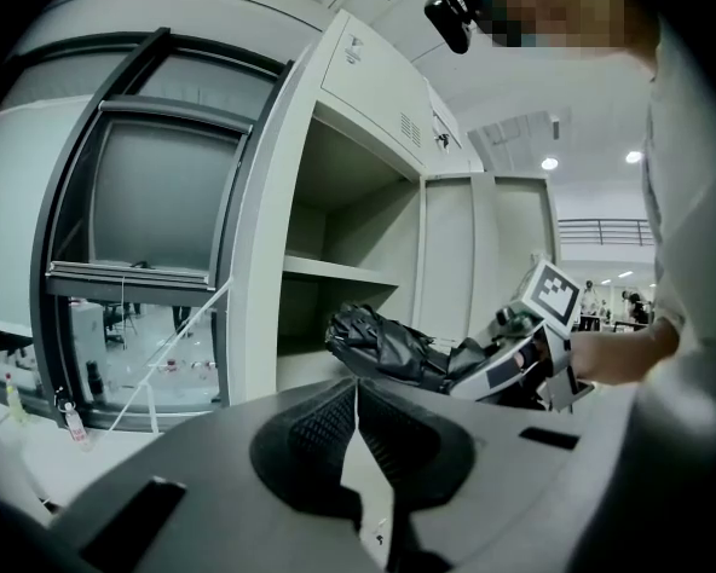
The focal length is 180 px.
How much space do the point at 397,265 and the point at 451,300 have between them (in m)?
0.139

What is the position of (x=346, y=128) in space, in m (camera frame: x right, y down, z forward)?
(-0.016, -0.239, 0.225)

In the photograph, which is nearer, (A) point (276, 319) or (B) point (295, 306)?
(A) point (276, 319)

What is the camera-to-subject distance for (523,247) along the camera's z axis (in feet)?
0.827

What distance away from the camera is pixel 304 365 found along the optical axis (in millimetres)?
374

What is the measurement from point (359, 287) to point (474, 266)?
0.916 ft

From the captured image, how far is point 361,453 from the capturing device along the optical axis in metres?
0.258

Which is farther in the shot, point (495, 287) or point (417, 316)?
point (417, 316)

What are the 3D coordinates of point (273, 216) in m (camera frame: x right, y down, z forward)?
(-0.080, -0.067, 0.158)

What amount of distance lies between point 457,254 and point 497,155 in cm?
610.4

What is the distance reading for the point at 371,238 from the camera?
1.518 ft

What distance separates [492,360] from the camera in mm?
156

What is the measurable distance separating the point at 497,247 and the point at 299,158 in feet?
1.072

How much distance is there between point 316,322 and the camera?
2.090 ft

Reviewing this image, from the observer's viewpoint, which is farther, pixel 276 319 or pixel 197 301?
pixel 197 301

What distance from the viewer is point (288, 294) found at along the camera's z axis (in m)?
0.587

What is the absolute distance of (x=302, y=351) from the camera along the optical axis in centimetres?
46.2

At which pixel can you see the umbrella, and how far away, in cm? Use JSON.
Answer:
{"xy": [384, 341], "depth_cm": 20.3}
